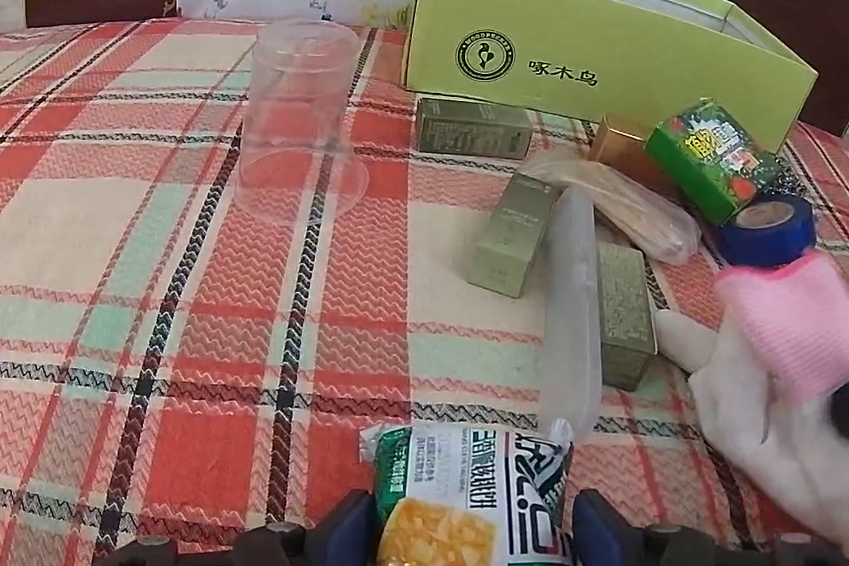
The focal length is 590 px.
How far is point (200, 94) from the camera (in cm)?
30.6
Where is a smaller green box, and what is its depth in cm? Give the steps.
Location: (505, 252)
Edges: (487, 224), (539, 245)
Apparent size = sqrt((539 - 487)^2 + (245 - 224)^2) = 56 px
Real size: about 2.4 cm
Depth = focal length * real size / apparent size = 590 * 2.4 / 56 = 25.3 cm
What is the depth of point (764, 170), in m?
0.296
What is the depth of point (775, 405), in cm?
19.0
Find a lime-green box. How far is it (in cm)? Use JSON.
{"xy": [518, 23], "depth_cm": 31.5}
